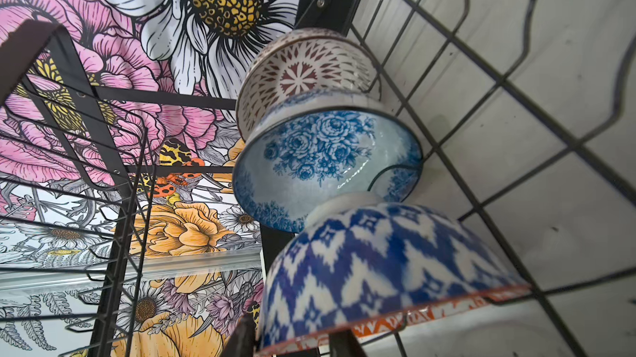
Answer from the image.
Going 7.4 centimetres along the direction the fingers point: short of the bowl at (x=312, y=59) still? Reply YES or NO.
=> YES
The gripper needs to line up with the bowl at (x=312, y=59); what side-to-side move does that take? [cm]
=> Right: 2.2 centimetres
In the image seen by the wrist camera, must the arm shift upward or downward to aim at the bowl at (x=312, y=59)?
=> Up
